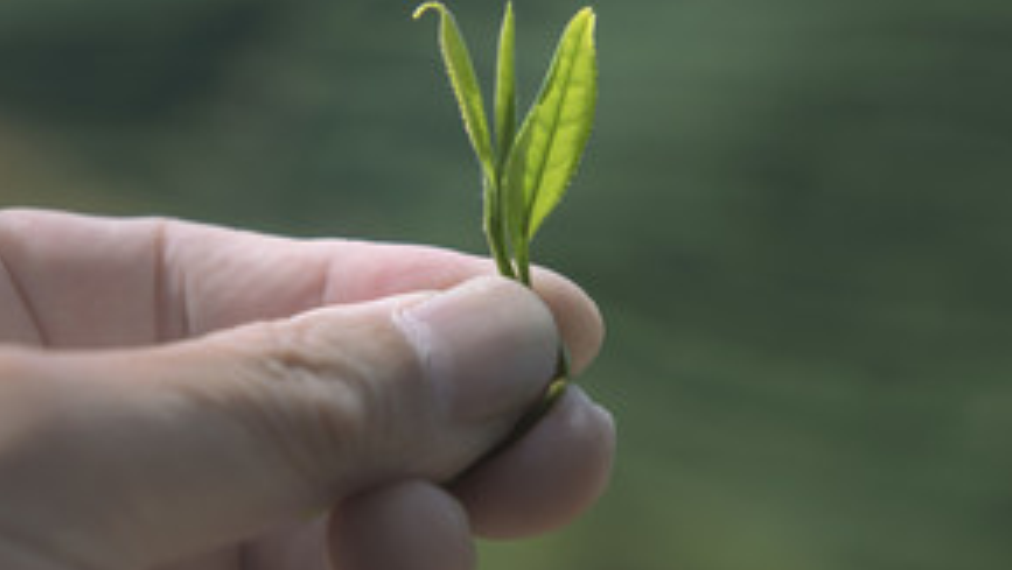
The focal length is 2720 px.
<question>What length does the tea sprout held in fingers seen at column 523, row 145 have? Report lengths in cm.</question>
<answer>About 4.6 cm.</answer>
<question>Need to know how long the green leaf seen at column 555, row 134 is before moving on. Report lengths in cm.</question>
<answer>About 2.8 cm.</answer>
